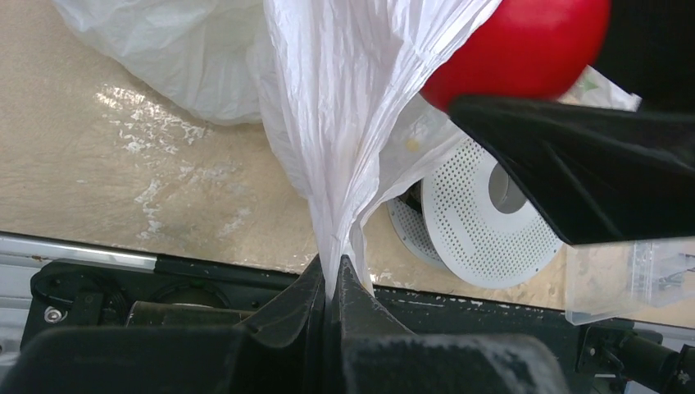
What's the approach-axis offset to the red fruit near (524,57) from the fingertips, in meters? 0.035 m.
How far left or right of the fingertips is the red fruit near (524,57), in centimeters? Right 6.7 cm.
